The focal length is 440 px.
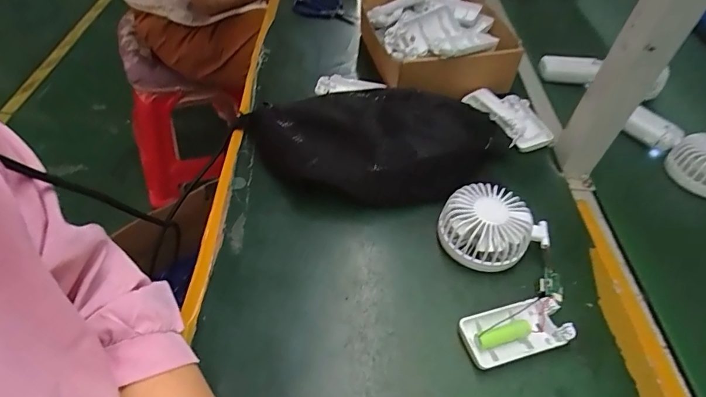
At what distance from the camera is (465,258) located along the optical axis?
0.425 m

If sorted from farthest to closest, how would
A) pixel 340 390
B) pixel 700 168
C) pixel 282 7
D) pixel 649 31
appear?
pixel 282 7 → pixel 700 168 → pixel 649 31 → pixel 340 390

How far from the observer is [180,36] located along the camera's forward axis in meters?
0.884

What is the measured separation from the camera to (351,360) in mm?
367

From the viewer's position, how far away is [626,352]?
385mm

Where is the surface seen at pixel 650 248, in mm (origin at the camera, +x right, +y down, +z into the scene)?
(494, 83, 728)

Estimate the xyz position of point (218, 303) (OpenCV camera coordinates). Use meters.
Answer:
(-0.121, 0.095, 0.396)

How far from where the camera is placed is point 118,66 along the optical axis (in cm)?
172.7

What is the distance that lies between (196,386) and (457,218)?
27.0 centimetres

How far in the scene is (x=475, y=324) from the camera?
380 millimetres

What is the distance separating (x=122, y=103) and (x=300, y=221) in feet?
5.222

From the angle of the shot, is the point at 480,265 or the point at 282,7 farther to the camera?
the point at 282,7

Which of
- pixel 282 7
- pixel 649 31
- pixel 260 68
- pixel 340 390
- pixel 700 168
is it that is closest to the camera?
pixel 340 390

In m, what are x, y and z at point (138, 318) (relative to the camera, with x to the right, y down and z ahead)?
(-0.147, 0.082, 0.301)

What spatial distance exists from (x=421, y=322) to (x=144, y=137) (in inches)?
39.34

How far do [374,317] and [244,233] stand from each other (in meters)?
0.157

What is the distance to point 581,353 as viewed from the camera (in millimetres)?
379

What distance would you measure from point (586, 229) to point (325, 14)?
0.538m

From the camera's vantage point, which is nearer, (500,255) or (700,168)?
(500,255)

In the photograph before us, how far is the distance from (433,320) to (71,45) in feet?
6.395

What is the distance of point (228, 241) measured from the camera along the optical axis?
1.448 ft

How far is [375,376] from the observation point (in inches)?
14.31

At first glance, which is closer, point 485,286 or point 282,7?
point 485,286
